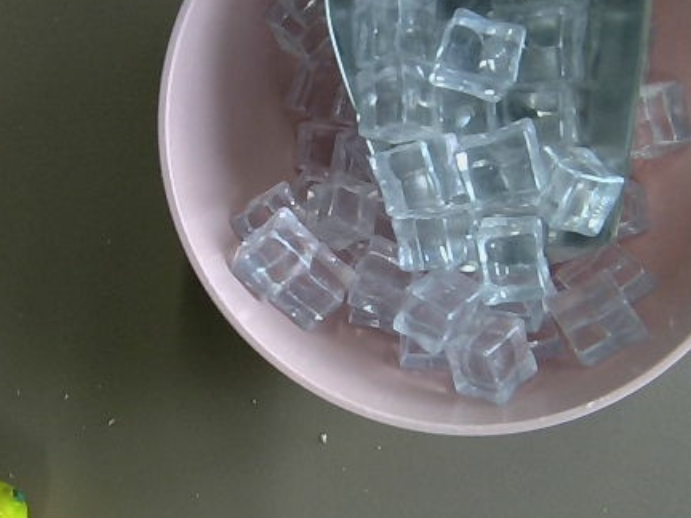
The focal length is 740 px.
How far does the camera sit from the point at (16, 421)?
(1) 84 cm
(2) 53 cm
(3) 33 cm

3

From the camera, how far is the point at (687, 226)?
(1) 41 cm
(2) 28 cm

2

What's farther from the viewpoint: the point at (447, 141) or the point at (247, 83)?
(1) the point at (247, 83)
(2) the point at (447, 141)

1

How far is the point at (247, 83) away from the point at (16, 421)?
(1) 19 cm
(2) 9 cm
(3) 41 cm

1

